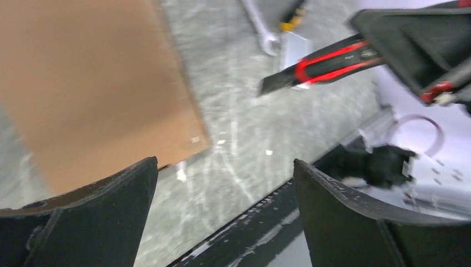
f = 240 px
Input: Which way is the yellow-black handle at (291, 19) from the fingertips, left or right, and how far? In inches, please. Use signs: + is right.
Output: +4.5
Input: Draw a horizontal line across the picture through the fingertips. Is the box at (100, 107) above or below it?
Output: above
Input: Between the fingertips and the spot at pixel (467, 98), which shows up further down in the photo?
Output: the fingertips
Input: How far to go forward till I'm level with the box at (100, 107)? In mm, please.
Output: 106
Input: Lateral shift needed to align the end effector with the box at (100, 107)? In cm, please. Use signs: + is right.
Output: -14.1
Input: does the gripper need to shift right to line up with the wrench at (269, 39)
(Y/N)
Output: Y
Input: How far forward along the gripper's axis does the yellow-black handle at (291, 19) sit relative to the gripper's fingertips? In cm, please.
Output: 39.2
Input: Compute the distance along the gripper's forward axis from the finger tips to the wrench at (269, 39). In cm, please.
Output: 35.4
